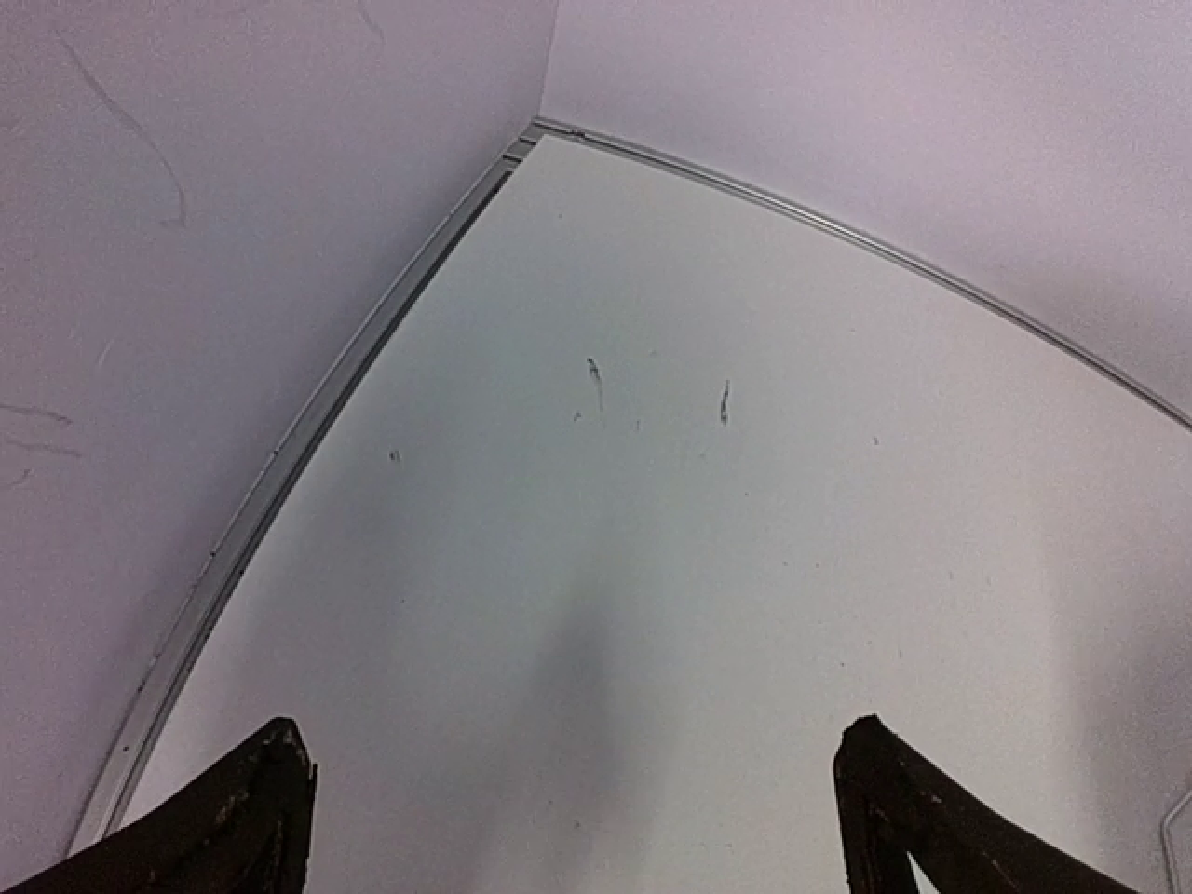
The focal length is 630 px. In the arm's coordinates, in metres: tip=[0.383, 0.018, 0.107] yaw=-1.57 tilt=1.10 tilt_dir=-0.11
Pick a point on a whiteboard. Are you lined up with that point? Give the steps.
Whiteboard: pixel (690, 488)
Going straight down, the gripper lands at: (512, 798)
Error right in the picture: about 0.067 m
Error up in the picture: about 0.124 m
Picture right, in the arm's axes = (cos(yaw), sin(yaw)) = (cos(-1.57), sin(-1.57)) = (0.001, -1.000)
Picture up, in the arm's axes = (-sin(yaw), cos(yaw)) = (1.000, 0.001)
Move = error right * picture right + error up * picture up = 0.067 * (0.001, -1.000) + 0.124 * (1.000, 0.001) = (0.124, -0.067) m
New position = tip + move = (0.383, 0.018) + (0.124, -0.067) = (0.507, -0.049) m
Length of the move = sqrt(0.124^2 + (-0.067)^2) = 0.141 m
Lined up (within 0.02 m)? 0.141 >= 0.02, so no
